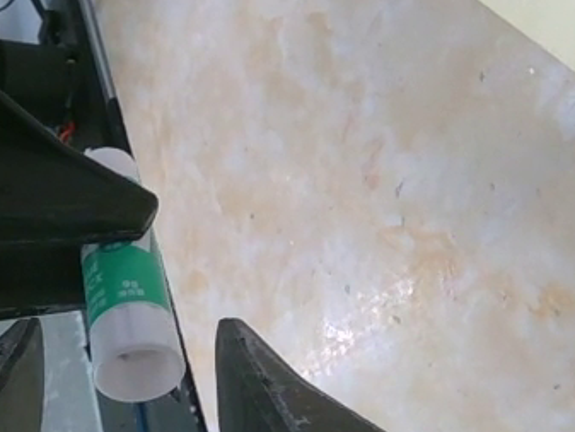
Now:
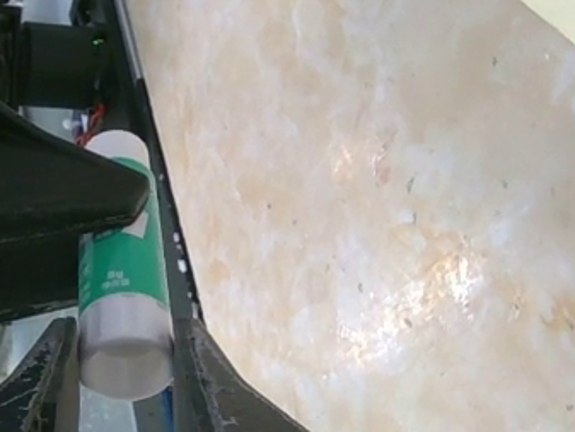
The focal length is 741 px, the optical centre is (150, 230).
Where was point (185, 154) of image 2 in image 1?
[161, 170]
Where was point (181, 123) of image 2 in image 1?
[157, 140]
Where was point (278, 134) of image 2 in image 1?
[262, 147]
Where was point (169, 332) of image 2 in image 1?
moved
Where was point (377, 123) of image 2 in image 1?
[365, 135]
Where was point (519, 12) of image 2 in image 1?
[505, 32]
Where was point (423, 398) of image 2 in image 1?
[412, 389]
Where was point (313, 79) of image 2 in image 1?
[299, 95]
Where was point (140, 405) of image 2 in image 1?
[109, 418]
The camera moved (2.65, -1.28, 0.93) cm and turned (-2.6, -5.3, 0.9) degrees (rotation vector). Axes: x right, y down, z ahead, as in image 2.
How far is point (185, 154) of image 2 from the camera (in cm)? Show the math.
Same point in image 1: (161, 170)
Lens distortion: small
Without the rotation = (161, 170) rotated by (2.6, 5.3, -0.9) degrees = (229, 135)
Shift in x = 229 - 185 = 44 px
Pixels from centre = 229 - 150 = 79 px
Depth = (focal length · move right - pixels from centre · move ahead) / shift = (741 · 2.65 - 79 · 0.93) / 44 = (1963.65 - 73.47) / 44 = 1890.18 / 44 = 43.0 cm
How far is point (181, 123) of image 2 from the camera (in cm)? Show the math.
Same point in image 1: (157, 140)
Lens distortion: small
Without the rotation = (157, 140) rotated by (2.6, 5.3, -0.9) degrees = (224, 104)
Shift in x = 224 - 181 = 43 px
Pixels from centre = 224 - 150 = 74 px
Depth = (focal length · move right - pixels from centre · move ahead) / shift = (741 · 2.65 - 74 · 0.93) / 43 = (1963.65 - 68.82) / 43 = 1894.83 / 43 = 44.1 cm
